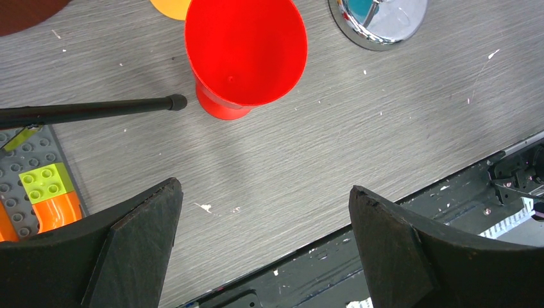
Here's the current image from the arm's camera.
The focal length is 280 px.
Give me the fingertip distance to the red cup at [246, 40]. Answer in mm.
Roughly 146 mm.
Looking at this frame, how far are the fingertips from the toy brick plate at [38, 153] in mm?
roughly 272 mm
